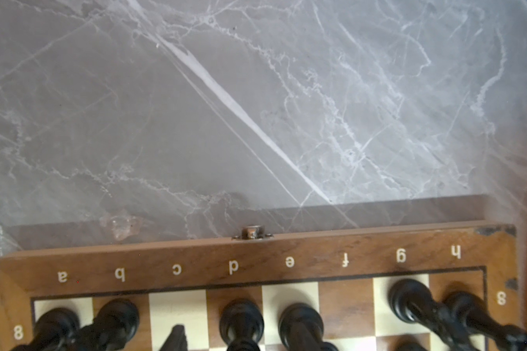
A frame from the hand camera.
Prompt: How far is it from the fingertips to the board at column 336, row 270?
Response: 54 millimetres

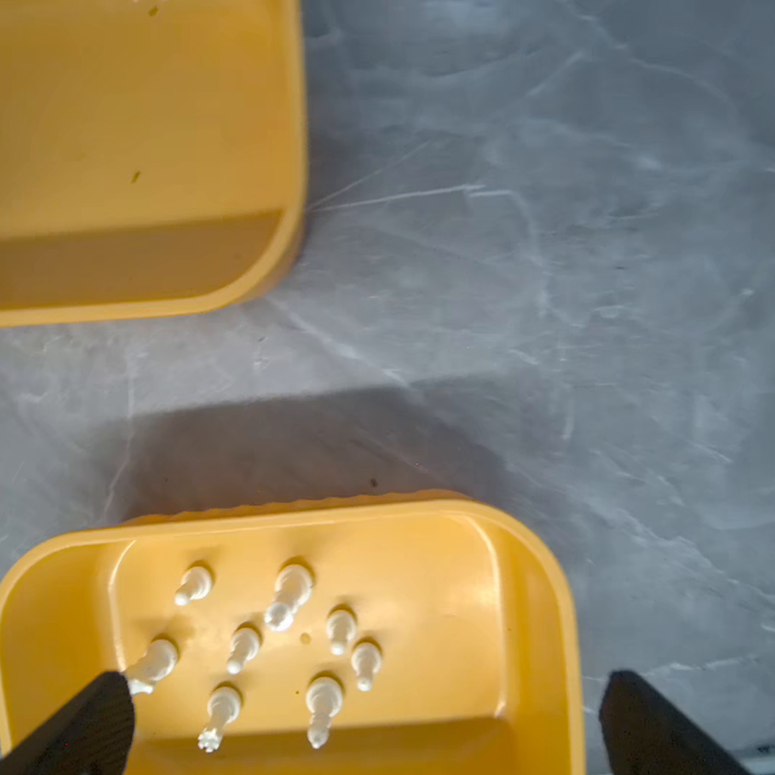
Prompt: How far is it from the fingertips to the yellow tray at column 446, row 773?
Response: 205 millimetres

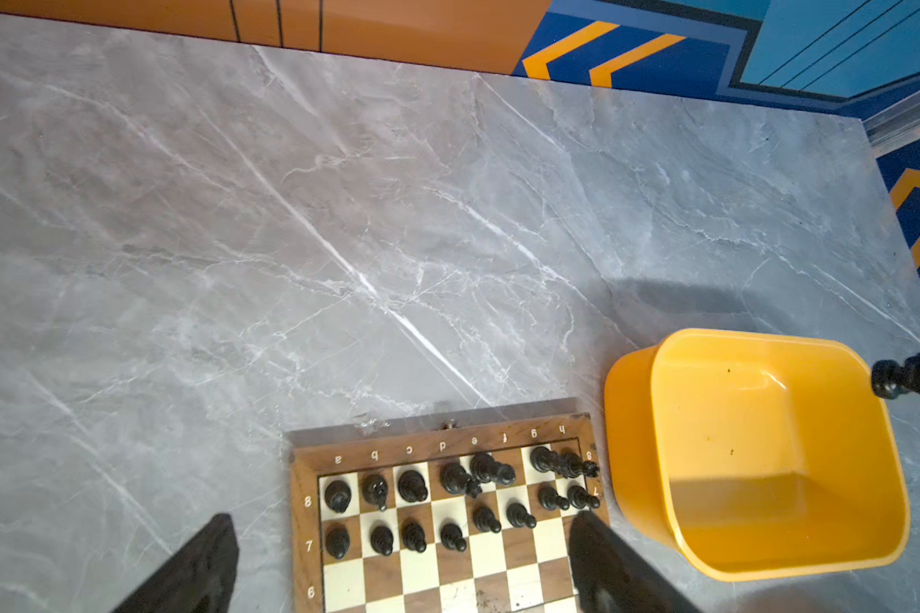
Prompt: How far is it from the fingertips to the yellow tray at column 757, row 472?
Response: 428 millimetres

